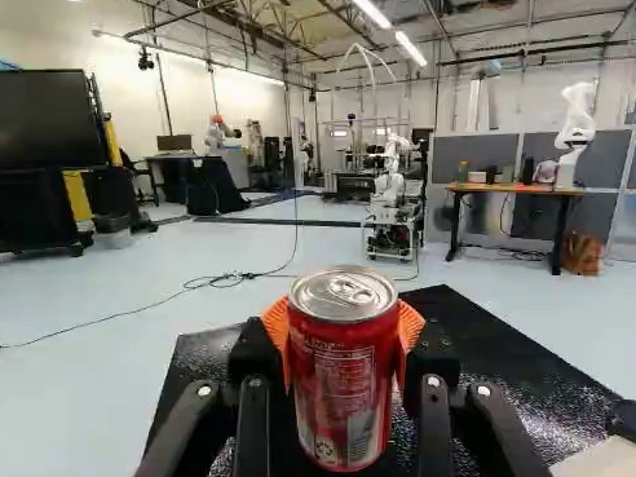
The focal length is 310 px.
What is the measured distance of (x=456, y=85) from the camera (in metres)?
7.019

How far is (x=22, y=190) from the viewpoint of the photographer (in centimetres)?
335.5

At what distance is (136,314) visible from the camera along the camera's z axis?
221.0 centimetres

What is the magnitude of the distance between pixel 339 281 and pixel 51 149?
155.79 inches

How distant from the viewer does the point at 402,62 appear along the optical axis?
24.500 feet

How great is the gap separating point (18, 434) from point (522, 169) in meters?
3.820

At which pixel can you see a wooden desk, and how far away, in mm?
[516,189], 2601 mm

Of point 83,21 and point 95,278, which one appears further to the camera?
point 83,21

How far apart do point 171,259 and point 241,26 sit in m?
6.442

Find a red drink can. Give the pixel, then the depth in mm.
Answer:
(343, 381), 145 mm

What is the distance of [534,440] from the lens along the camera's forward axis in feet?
0.843

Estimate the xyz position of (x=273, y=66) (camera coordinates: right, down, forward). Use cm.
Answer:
(-111.6, -443.5, 840.1)

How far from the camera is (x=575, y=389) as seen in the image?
30.4cm

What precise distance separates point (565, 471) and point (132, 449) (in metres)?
1.428

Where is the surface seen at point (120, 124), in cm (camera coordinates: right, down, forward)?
(-353.4, -204.0, 604.7)

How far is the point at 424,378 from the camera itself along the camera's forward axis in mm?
123

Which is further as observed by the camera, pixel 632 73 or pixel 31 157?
pixel 632 73

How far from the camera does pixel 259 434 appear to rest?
104 mm

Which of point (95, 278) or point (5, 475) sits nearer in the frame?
point (5, 475)
